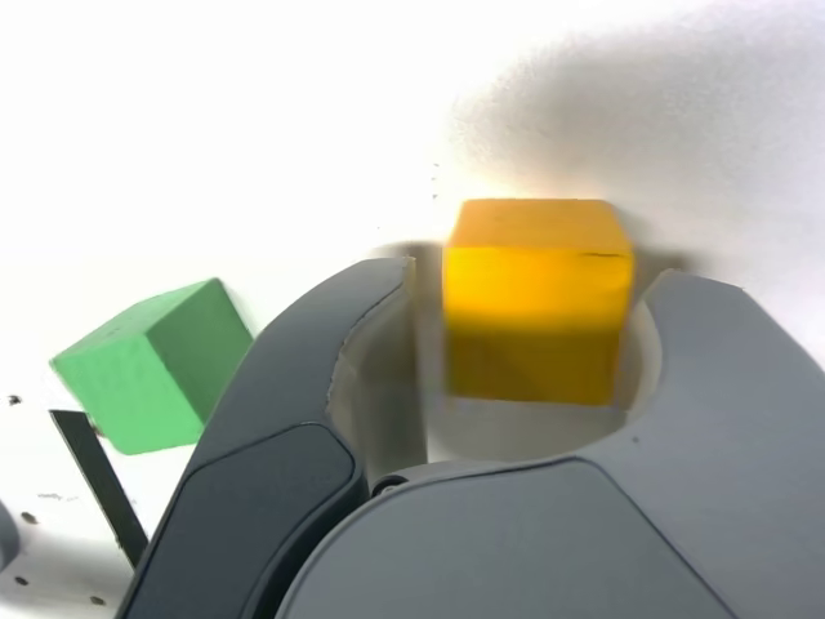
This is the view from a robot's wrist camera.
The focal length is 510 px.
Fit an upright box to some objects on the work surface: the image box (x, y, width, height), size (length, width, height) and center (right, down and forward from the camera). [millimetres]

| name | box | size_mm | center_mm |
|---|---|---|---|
| yellow cube | [442, 200, 191, 205] | [37, 35, 49] | [29, -7, 127] |

